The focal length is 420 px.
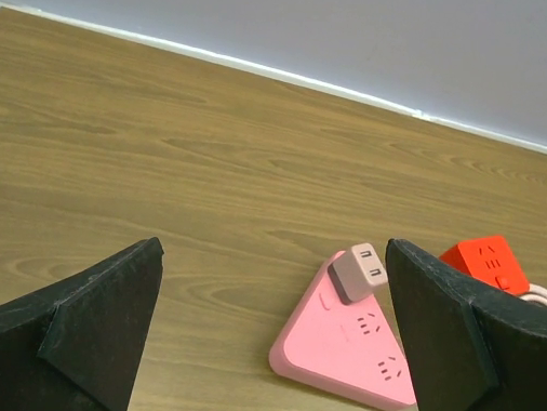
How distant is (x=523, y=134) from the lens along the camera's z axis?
64.1cm

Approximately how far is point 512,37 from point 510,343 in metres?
0.560

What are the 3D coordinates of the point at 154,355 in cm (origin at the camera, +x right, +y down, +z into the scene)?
(-10.0, 12.6, 36.1)

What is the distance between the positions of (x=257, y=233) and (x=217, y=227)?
42 mm

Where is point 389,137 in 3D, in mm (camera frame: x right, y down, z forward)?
(159, -92, 569)

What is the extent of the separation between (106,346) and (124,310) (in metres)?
0.013

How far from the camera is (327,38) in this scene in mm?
539

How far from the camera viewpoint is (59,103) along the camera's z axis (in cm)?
46.7

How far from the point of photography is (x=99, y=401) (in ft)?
0.344

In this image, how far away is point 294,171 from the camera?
19.66 inches

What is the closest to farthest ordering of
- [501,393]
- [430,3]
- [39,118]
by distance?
[501,393] → [39,118] → [430,3]

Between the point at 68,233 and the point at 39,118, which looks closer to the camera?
the point at 68,233

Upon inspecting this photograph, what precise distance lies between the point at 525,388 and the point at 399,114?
0.580 metres

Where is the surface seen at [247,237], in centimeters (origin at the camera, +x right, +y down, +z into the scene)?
(-2.7, 3.3, 43.9)

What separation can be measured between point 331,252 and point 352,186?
0.322ft

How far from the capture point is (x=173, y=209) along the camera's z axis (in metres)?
0.435

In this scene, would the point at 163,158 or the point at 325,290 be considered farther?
the point at 163,158

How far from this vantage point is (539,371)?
59 mm

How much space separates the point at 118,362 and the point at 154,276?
0.035 meters

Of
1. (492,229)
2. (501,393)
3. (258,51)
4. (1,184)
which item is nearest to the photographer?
(501,393)

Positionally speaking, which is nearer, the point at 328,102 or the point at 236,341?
the point at 236,341

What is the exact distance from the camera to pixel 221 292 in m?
0.403

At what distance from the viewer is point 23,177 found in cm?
41.3
